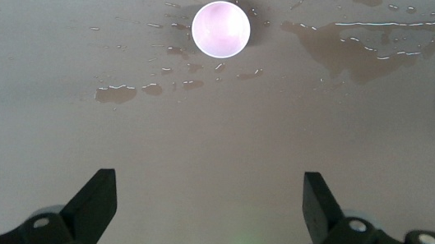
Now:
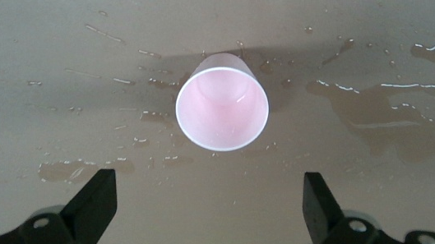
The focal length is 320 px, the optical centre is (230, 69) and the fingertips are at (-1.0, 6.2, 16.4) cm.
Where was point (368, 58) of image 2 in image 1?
[322, 4]
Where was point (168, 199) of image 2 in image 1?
[186, 114]
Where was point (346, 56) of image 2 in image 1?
[307, 3]
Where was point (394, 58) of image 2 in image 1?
[340, 4]
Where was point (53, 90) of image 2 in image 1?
[106, 33]
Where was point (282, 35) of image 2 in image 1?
out of view
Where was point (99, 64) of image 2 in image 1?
[139, 13]
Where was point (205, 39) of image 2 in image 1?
out of view
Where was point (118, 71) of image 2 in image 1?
[151, 18]
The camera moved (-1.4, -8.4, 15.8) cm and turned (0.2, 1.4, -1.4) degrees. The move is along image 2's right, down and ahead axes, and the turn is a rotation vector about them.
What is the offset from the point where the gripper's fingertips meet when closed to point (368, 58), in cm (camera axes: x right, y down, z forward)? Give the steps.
Same point in image 1: (322, 4)
Lens distortion: small
With the camera's turn undone = (322, 4) rotated by (-0.2, -1.4, 1.4) degrees = (315, 8)
Parallax in x = 315 - 368 = -53 px
Pixels from centre = 315 - 230 = 85 px
Depth = (focal length × move right - pixels from centre × move ahead) / parallax = (320 × (-1.4) - 85 × 15.8) / (-53) = (-448 - 1343) / (-53) = -1791 / (-53) = 33.8 cm
Right of the camera = (x - centre x) × depth / focal length = (368 - 230) × 33.8 / 320 = 14.6 cm
Down from the camera = (y - centre y) × depth / focal length = (58 - 69) × 33.8 / 320 = -1.2 cm
From the fingertips = (right, down, depth) - fingertips = (14.6, -1.2, 33.8) - (-1.0, 6.2, 16.4) = (15.6, -7.4, 17.4) cm
Between the fingers? no
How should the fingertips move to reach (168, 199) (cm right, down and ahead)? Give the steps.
Same point in image 1: (186, 114)
Lens distortion: small
With the camera's turn undone = (186, 114) rotated by (-0.2, -1.4, 1.4) degrees = (177, 114)
Parallax in y = 114 - 199 = -85 px
Pixels from centre = 114 - 69 = 45 px
Depth = (focal length × move down - pixels from centre × move ahead) / parallax = (320 × (-8.4) - 45 × 15.8) / (-85) = (-2688 - 711) / (-85) = -3399 / (-85) = 40.0 cm
Right of the camera ≈ -7.8 cm
Down from the camera ≈ 16.4 cm
From the fingertips = (right, down, depth) - fingertips = (-7.8, 16.4, 40.0) - (-1.0, 6.2, 16.4) = (-6.8, 10.2, 23.6) cm
Between the fingers? no
